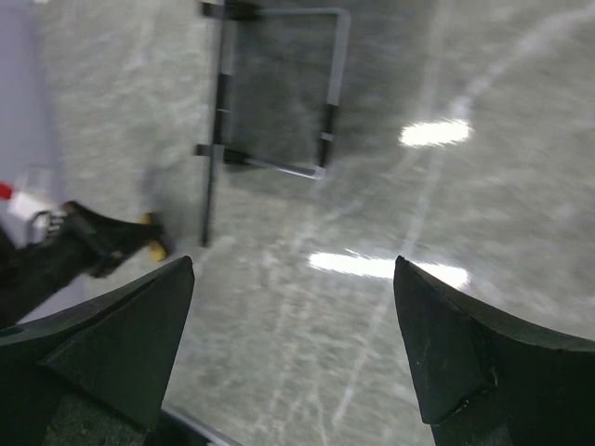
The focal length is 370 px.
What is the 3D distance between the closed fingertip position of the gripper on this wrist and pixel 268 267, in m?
0.282

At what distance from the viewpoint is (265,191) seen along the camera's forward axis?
16.08 inches

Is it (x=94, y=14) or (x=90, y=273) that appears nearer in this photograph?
(x=90, y=273)

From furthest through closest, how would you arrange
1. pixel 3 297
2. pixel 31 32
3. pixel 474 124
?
pixel 31 32, pixel 3 297, pixel 474 124

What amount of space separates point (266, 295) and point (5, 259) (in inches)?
10.71

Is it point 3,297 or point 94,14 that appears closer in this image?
point 3,297

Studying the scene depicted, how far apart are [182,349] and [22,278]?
0.260 meters

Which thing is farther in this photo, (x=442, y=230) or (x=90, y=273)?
(x=90, y=273)

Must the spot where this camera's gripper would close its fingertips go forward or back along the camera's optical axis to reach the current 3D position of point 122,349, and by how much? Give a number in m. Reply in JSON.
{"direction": "back", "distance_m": 0.058}

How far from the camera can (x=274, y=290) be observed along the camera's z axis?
42.8 cm

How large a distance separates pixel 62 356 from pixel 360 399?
14.56 inches

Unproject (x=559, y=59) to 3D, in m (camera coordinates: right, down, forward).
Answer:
(0.167, -0.106, 0.237)

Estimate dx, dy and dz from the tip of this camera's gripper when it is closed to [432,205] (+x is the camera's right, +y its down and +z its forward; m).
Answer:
(0.112, -0.031, 0.154)

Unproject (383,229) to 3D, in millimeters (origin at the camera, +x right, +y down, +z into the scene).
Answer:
(72, 7, 333)

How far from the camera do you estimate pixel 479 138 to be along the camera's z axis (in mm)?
274

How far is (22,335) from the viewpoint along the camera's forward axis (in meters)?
0.071

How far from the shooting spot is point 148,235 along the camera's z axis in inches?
19.03

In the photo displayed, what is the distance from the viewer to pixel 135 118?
1.740 ft

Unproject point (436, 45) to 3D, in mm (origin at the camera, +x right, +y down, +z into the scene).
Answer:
(102, -136, 279)

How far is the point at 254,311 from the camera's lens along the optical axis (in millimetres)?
456

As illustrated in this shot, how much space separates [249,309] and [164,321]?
13.85 inches

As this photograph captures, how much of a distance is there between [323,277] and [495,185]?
0.610 ft

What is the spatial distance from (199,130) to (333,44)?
20.6 centimetres

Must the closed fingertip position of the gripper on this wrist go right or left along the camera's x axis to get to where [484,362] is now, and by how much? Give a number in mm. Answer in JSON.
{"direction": "right", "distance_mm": 42}

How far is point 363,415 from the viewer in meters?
0.385

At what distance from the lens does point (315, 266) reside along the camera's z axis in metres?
0.386

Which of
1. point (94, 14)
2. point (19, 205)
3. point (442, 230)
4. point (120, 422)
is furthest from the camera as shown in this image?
point (94, 14)
